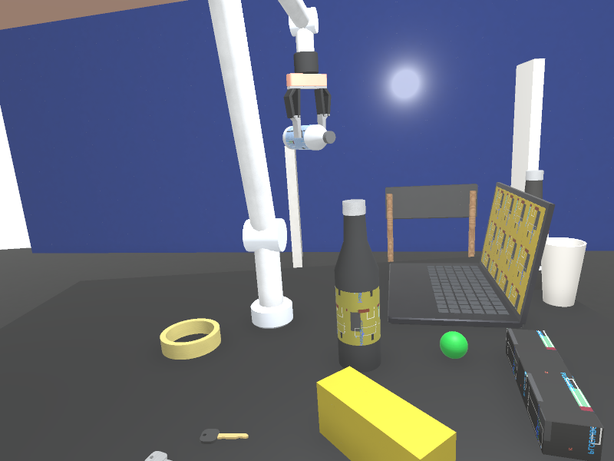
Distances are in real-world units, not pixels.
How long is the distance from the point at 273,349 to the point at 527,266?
0.42m

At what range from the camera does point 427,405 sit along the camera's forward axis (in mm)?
460

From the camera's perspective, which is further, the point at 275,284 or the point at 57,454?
the point at 275,284

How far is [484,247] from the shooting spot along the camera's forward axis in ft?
2.93

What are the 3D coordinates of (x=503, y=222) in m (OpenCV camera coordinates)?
(0.390, -0.016, 0.779)

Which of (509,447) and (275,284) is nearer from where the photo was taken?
(509,447)

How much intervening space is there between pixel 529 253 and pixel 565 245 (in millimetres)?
152

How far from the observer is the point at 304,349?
606 mm

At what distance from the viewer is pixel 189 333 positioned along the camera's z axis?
678 millimetres

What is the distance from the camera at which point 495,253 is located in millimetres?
805

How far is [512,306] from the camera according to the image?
0.67 m

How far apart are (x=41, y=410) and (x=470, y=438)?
20.17 inches

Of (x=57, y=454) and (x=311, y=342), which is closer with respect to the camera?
(x=57, y=454)

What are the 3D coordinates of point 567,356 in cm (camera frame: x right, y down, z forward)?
(36.0, 17.3, 54.2)

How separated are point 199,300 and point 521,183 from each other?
2276 mm

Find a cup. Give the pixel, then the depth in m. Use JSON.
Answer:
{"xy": [562, 270], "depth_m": 0.675}

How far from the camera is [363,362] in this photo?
531 millimetres

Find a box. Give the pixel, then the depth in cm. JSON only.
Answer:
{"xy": [552, 398], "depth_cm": 40.1}

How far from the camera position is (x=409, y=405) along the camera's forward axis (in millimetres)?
370

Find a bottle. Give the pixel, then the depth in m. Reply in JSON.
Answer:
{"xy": [357, 293], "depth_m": 0.511}
